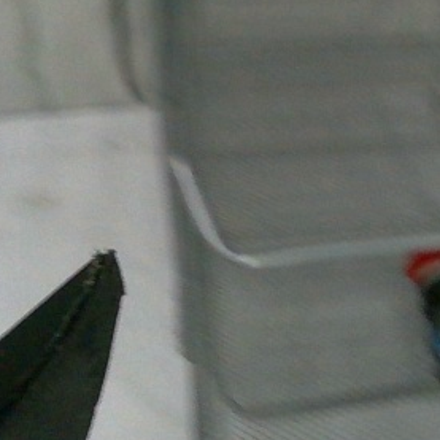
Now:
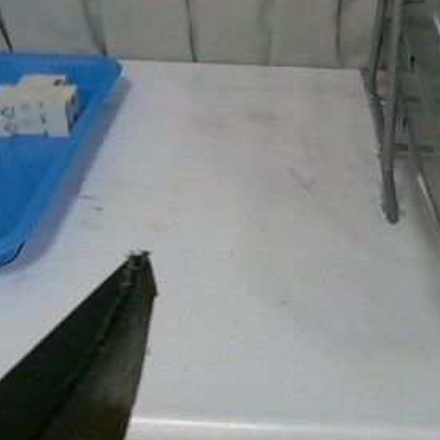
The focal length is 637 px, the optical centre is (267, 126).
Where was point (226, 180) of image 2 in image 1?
out of view
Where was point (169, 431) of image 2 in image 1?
out of view
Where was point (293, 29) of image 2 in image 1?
[69, 75]
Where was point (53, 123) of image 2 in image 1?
out of view
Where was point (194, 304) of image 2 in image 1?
out of view
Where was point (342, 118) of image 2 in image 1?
[136, 189]
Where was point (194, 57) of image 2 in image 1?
out of view
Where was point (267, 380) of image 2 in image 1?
out of view
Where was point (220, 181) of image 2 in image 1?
out of view
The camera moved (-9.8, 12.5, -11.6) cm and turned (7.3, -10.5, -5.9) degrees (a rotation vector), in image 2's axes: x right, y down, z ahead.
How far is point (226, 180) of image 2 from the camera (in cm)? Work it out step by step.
Match in image 1: out of view, so can't triangulate
Estimated depth: about 56.3 cm
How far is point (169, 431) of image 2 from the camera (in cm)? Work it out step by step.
Match in image 1: out of view, so can't triangulate
Estimated depth: about 36.0 cm
